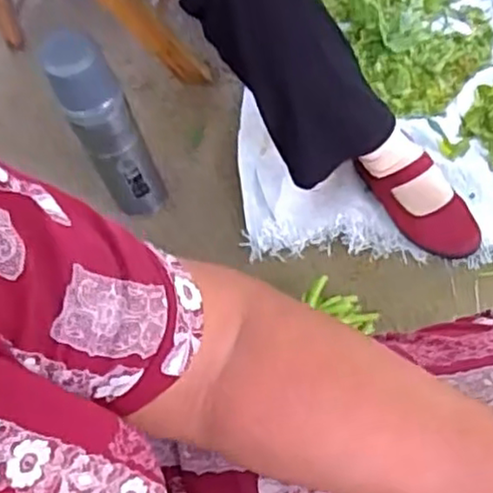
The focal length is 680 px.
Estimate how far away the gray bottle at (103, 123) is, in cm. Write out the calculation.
Opposite edges: (58, 31), (150, 216)
Actual span ≈ 26.5 cm
Apparent span = √((150 − 58)² + (216 − 31)²) = 207 px
Distance = focal length × actual span ÷ apparent span = 680 × 26.5 ÷ 207 = 87.1 cm
